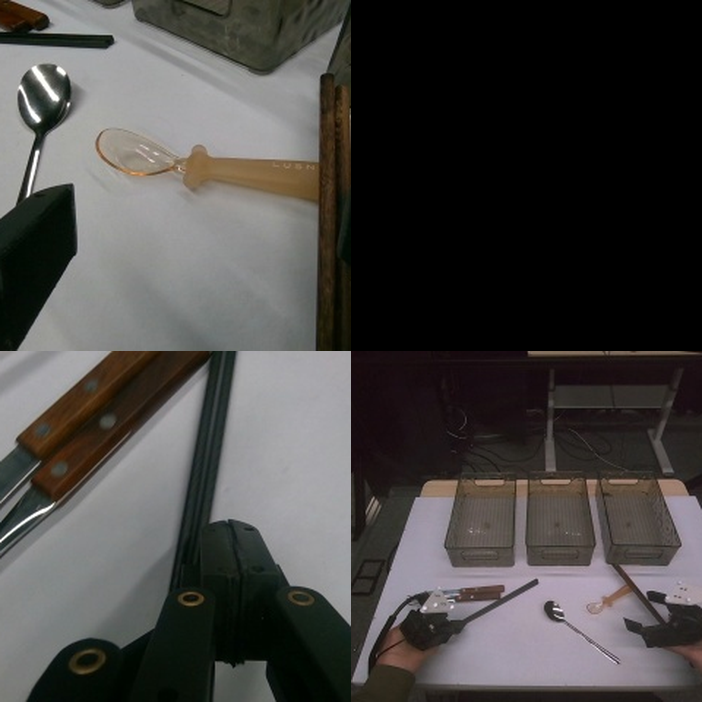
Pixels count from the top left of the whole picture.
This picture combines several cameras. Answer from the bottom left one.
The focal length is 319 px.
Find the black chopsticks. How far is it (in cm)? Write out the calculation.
Location: (202, 461)
Edges: (190, 468), (217, 473)
Size in pixels = √((217 - 190)² + (473 - 468)²) = 27 px
Physical size ≈ 1.1 cm
Depth = focal length · physical size / size in pixels = 319 · 1.1 / 27 = 13.0 cm
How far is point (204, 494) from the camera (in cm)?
12.4
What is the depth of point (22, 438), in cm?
12.3
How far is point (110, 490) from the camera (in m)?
0.126
